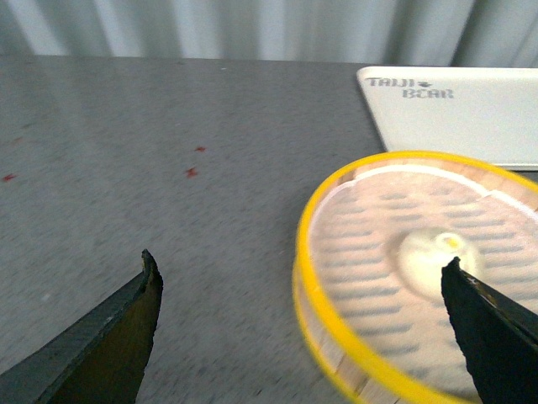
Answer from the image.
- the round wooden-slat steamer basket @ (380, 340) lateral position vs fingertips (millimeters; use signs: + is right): 64
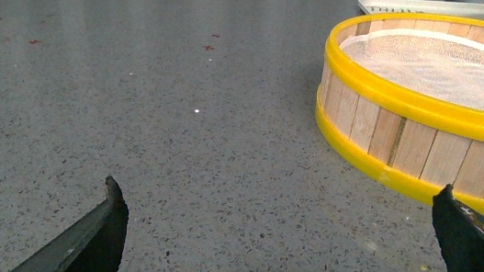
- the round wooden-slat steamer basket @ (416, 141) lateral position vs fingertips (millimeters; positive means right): 95
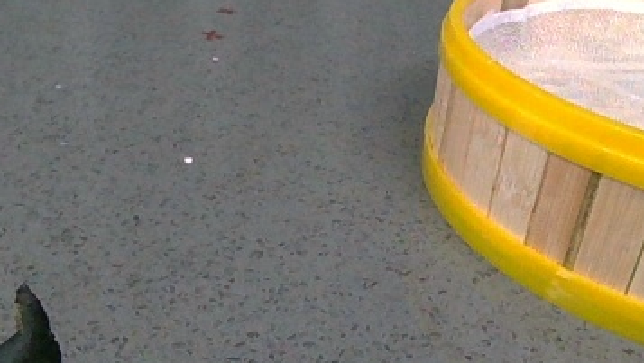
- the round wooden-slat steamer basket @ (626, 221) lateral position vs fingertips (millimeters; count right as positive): 94
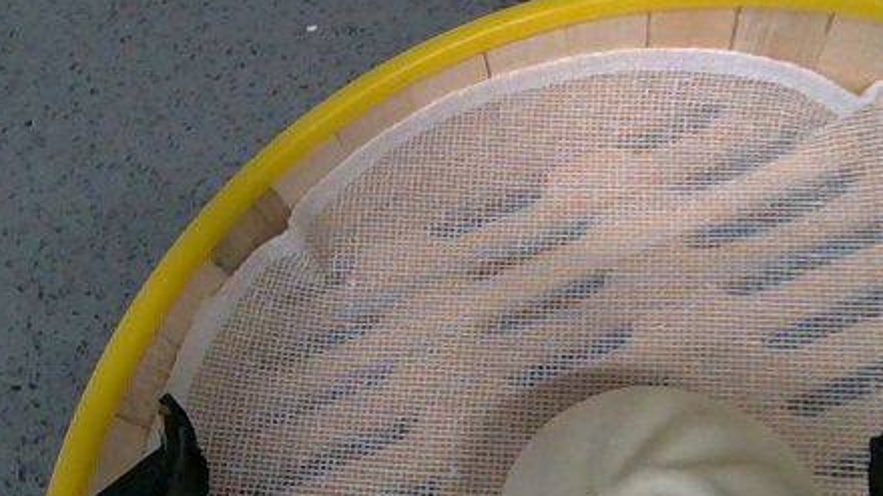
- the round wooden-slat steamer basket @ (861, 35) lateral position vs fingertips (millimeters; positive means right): 70
